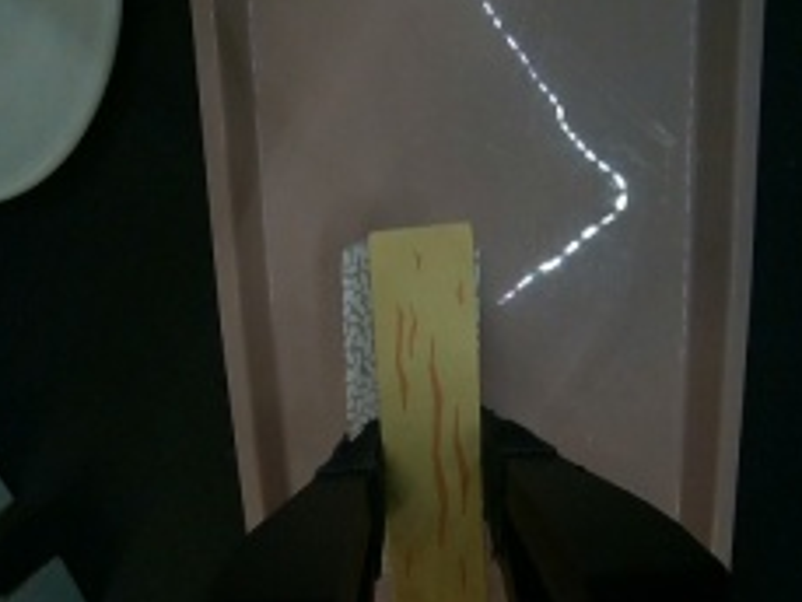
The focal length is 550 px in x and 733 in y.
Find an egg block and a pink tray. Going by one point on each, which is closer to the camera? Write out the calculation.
Egg block: pixel (429, 407), depth ~ 12.8 cm
Pink tray: pixel (621, 463), depth ~ 18.9 cm
Comparison: 12.8 < 18.9
Closer to the camera: egg block
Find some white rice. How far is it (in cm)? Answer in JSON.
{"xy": [362, 330], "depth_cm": 16.2}
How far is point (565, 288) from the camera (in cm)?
18.2
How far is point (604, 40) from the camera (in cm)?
17.1
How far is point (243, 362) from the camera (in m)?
0.179
